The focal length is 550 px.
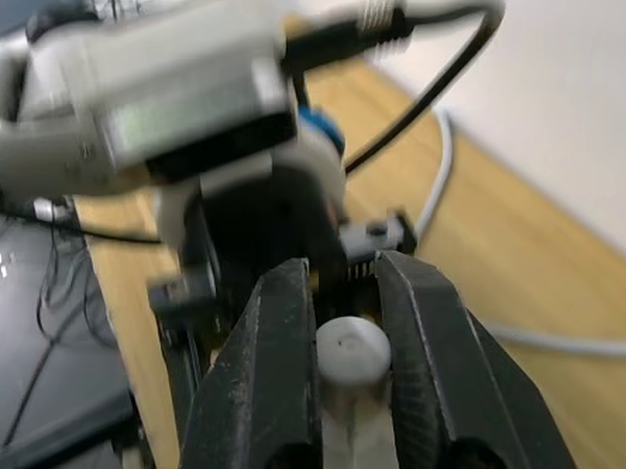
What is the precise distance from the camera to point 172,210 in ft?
0.552

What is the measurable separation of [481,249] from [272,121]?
28.2 centimetres

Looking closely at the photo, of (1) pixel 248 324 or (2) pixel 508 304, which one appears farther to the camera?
(2) pixel 508 304

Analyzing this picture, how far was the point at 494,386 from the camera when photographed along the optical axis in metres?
0.067

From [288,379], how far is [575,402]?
0.275 meters

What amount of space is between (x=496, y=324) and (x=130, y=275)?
24.8 cm

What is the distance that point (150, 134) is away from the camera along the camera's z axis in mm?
103

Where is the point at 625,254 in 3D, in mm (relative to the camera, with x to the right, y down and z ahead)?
(195, 12, 348)

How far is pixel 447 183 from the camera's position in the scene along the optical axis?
1.339 feet

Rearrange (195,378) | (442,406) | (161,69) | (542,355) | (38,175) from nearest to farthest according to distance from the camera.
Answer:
(442,406) → (161,69) → (195,378) → (38,175) → (542,355)

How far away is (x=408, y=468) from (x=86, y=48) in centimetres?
9.3

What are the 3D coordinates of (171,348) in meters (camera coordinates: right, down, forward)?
(-0.040, 0.032, 0.153)

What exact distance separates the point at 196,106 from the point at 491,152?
35.8cm

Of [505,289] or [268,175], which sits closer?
[268,175]

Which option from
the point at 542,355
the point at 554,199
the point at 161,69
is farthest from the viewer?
the point at 554,199

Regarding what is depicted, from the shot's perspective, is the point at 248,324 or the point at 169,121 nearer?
the point at 248,324

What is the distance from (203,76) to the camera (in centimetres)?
10.2

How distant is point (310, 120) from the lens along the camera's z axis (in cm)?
18.6

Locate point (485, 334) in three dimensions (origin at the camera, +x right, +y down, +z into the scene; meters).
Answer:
(0.023, 0.013, 0.074)

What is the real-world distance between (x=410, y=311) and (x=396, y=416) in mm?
16

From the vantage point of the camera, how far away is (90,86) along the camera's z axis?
101 millimetres

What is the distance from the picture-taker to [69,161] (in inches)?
7.45

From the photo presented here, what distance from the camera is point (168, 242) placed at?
17.7cm
